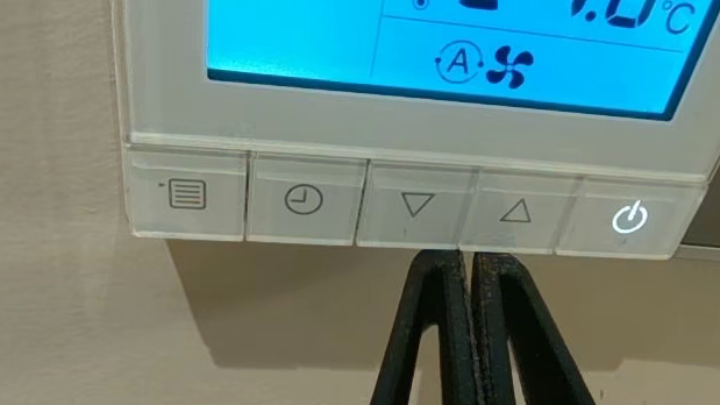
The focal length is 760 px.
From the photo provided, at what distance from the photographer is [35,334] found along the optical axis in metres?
0.140

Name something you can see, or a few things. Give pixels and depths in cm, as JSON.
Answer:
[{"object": "panel", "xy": [162, 0], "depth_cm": 9.6}]

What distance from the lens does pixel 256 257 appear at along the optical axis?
5.37 inches

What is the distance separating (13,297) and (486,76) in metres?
0.090

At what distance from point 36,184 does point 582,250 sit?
0.088 meters

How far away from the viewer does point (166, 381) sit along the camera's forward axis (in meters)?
0.151

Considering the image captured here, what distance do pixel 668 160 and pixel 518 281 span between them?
0.030m

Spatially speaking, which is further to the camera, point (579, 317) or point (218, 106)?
point (579, 317)

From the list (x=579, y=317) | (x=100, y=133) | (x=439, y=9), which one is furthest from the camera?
(x=579, y=317)

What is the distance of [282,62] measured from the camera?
0.101 metres

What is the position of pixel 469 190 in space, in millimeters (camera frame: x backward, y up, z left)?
(-114, 2, -17)

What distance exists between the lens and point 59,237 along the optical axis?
13.0 centimetres

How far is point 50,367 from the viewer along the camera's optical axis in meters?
0.146

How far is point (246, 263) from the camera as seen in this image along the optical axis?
137 millimetres

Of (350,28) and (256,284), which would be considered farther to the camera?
(256,284)

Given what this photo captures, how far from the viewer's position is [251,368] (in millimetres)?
152

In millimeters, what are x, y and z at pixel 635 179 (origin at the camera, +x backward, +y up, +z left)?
(-117, 3, -43)

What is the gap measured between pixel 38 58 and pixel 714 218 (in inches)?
4.25
